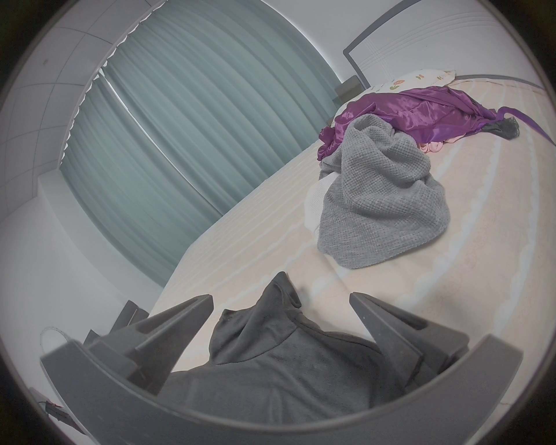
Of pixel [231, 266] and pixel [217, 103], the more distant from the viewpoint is pixel [217, 103].
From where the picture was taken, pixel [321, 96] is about 111.4 cm away.
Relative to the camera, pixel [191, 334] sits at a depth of 6.3 cm.
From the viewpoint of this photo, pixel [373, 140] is 14.6 cm away.
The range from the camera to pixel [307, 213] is 25.9 cm.
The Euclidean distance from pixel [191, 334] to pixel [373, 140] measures 24.1 cm.
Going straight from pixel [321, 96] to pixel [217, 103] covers 94.6 cm.
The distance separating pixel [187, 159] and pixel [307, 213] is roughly 142.3 cm.
